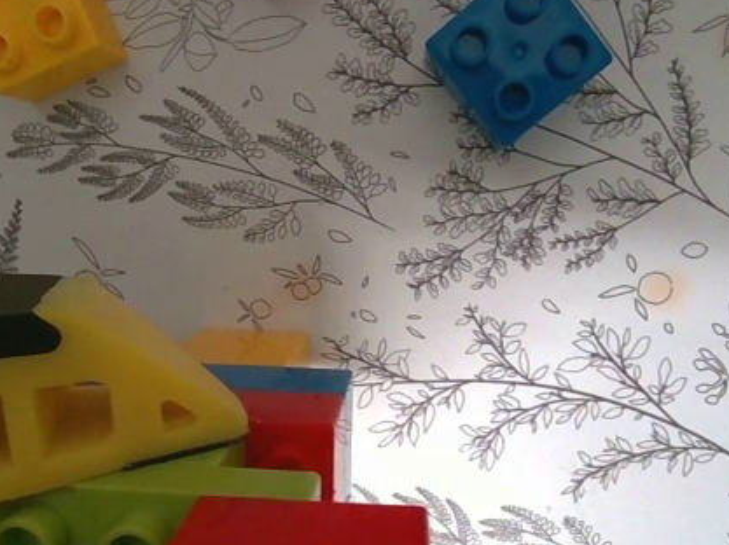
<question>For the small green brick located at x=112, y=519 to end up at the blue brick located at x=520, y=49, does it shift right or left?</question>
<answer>right</answer>
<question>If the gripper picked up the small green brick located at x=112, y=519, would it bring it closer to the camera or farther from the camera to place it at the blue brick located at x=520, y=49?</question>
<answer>farther</answer>
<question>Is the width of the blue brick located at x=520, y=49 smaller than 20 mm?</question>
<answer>No.</answer>
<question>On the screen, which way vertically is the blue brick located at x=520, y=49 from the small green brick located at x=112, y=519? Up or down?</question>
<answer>up</answer>
